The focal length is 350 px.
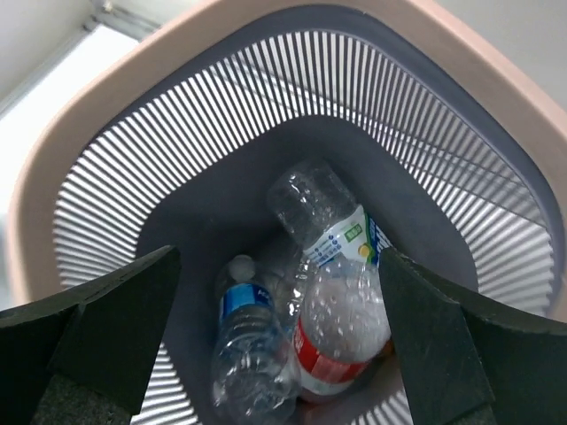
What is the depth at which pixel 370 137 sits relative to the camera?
0.28 metres

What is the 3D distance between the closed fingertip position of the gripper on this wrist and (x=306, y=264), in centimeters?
23.7

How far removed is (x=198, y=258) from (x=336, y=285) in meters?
0.18

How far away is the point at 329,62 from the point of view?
0.788ft

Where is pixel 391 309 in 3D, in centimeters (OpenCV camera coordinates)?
(3.8, 3.7, 13.1)

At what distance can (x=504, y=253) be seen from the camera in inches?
7.77

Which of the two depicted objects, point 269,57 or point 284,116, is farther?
point 284,116

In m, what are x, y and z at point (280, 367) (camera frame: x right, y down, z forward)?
(-0.008, 0.114, 0.250)

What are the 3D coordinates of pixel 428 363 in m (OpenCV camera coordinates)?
(0.038, 0.042, 0.095)

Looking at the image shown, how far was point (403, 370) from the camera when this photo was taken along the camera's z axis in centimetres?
11.7

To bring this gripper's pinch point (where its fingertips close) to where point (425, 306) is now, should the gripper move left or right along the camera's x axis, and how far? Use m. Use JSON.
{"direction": "right", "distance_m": 0.044}

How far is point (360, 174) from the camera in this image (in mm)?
326

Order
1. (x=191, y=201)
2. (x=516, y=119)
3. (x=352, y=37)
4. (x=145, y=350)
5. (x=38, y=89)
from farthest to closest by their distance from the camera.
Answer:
(x=38, y=89), (x=191, y=201), (x=352, y=37), (x=516, y=119), (x=145, y=350)

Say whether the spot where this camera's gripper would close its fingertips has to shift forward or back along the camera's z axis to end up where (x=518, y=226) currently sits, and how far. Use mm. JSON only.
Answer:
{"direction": "forward", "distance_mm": 32}

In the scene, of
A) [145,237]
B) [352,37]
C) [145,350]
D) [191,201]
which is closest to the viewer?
[145,350]

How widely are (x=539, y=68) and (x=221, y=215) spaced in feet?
1.12

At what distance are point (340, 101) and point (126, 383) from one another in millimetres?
231

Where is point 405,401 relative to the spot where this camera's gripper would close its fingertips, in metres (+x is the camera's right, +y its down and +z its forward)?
(0.071, 0.090, 0.048)

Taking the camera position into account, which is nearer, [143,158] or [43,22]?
[143,158]

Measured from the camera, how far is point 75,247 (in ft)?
0.70

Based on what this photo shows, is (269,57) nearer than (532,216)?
No

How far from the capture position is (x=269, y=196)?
34.4cm

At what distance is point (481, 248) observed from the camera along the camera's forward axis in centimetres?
22.3

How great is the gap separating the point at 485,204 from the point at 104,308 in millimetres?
202

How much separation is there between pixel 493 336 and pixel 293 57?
0.22 meters

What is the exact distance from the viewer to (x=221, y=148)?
0.29 metres

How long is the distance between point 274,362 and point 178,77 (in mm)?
207
